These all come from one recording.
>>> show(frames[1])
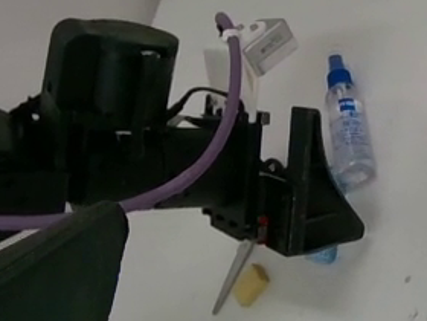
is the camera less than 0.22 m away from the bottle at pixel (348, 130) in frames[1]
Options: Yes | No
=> No
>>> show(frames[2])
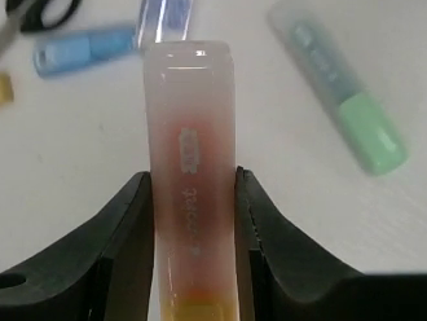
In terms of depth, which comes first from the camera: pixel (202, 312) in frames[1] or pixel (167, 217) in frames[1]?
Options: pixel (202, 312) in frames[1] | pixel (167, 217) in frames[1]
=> pixel (202, 312) in frames[1]
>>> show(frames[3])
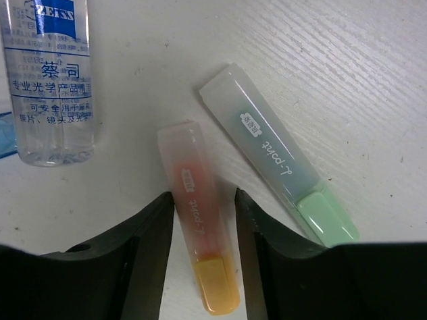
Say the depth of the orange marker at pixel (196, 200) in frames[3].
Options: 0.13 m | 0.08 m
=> 0.13 m
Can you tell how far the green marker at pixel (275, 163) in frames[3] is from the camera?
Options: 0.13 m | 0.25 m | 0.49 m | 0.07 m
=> 0.13 m
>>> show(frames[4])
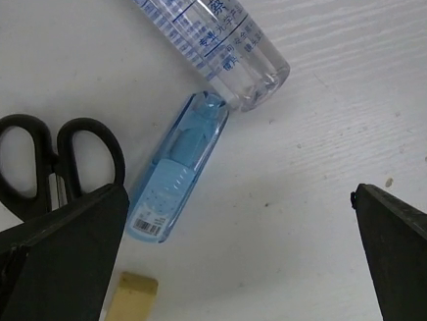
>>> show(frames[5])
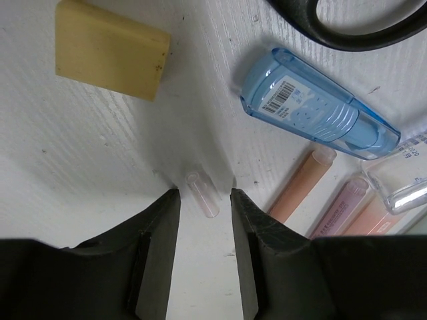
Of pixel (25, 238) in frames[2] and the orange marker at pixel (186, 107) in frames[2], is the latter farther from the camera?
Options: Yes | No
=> No
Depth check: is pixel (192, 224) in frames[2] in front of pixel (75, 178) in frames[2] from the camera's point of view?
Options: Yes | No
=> Yes
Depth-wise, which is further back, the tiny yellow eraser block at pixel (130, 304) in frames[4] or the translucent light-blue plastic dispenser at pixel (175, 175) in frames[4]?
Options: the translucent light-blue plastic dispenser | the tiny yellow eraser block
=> the tiny yellow eraser block
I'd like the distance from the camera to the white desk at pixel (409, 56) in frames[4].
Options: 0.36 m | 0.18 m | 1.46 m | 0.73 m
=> 0.18 m
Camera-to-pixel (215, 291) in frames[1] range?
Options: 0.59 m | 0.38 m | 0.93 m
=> 0.59 m
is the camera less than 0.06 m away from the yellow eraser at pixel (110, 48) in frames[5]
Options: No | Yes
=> No
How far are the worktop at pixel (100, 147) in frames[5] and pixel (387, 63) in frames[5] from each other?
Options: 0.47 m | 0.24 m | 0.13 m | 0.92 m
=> 0.13 m
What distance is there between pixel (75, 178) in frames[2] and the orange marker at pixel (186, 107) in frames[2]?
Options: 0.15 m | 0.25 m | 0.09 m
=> 0.25 m
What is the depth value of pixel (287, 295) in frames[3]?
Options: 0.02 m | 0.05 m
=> 0.05 m
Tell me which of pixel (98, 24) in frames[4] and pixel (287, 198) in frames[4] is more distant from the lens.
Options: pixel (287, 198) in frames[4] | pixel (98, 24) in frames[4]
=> pixel (287, 198) in frames[4]
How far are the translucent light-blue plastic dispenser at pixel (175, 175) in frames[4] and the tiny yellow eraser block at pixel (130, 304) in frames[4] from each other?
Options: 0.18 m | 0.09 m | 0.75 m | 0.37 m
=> 0.09 m
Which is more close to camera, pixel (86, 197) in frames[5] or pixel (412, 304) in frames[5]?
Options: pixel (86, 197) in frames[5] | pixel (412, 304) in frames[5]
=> pixel (412, 304) in frames[5]
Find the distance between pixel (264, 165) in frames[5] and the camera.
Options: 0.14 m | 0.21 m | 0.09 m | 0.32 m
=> 0.14 m
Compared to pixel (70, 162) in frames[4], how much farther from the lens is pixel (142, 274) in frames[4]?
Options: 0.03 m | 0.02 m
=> 0.03 m
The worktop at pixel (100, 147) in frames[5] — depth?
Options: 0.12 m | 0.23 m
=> 0.12 m
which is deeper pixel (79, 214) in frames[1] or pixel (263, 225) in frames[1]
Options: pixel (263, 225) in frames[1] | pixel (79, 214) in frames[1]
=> pixel (263, 225) in frames[1]
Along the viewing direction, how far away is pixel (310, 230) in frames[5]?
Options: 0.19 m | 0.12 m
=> 0.19 m
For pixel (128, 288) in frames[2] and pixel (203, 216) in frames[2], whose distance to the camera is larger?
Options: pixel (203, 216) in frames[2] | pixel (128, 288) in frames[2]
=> pixel (203, 216) in frames[2]
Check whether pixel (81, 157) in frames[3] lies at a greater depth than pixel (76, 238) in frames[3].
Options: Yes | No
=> No
